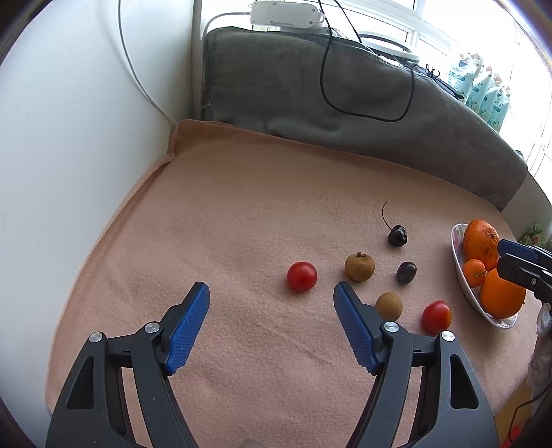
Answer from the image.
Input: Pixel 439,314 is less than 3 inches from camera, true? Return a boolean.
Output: false
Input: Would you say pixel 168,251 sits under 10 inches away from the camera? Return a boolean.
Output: true
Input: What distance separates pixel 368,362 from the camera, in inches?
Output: ~2.5 inches
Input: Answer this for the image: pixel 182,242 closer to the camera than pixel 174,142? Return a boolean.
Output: true
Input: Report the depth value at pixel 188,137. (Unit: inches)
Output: ~11.5 inches
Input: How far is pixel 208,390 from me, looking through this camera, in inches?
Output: ~4.3 inches
